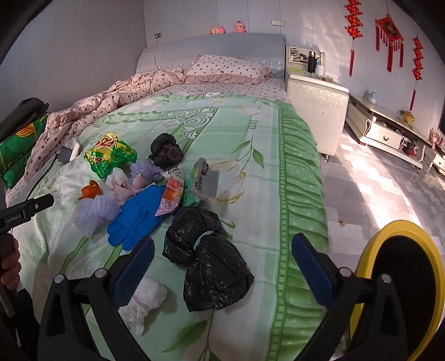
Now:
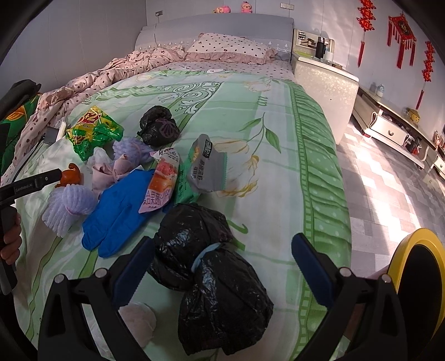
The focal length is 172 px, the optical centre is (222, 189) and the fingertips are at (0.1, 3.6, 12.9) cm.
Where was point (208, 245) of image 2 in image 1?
[205, 231]
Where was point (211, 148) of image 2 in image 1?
[207, 168]
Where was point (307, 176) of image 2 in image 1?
[285, 185]
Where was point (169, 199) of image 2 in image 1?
[178, 205]
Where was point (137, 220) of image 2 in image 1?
[153, 221]
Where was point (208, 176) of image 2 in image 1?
[205, 188]
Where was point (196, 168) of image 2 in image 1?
[197, 183]
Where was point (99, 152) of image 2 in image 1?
[118, 172]
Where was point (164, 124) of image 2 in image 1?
[171, 149]
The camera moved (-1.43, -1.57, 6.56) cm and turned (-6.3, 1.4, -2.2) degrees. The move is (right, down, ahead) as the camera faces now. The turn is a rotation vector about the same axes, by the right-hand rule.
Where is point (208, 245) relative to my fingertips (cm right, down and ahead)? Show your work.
Match in image 1: (205, 231)
Lens distortion: small
With the camera's turn undone = (205, 231) rotated by (6.3, -1.4, 2.2) degrees = (200, 211)
Disparity in y = 211 - 245 = -34 px
Pixels from centre = 211 - 189 = 22 px
Depth = (focal length * move down - pixels from centre * move ahead) / disparity = (172 * (-1.57) - 22 * 6.56) / (-34) = (-270.04 - 144.32) / (-34) = -414.36 / (-34) = 12.2 cm
Right of the camera = (x - centre x) * depth / focal length = (208 - 222) * 12.2 / 172 = -1.0 cm
Down from the camera = (y - centre y) * depth / focal length = (245 - 189) * 12.2 / 172 = 4.0 cm
Offset = (right, down, depth) - fingertips = (-1.0, 4.0, 12.2) - (0.1, 3.6, 12.9) = (-1.1, 0.4, -0.7) cm
If I closed now, would that point be between the fingertips? yes
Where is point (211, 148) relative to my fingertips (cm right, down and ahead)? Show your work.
Match in image 1: (207, 168)
Lens distortion: small
With the camera's turn undone = (207, 168) rotated by (6.3, -1.4, 2.2) degrees = (204, 148)
Disparity in x = 204 - 211 = -7 px, too small to triangulate
Depth ≈ 18.1 cm
Right of the camera ≈ -1.2 cm
Down from the camera ≈ -4.5 cm
Offset = (right, down, depth) - fingertips = (-1.2, -4.5, 18.1) - (0.1, 3.6, 12.9) = (-1.3, -8.1, 5.2) cm
If I closed now, would that point be between the fingertips? no
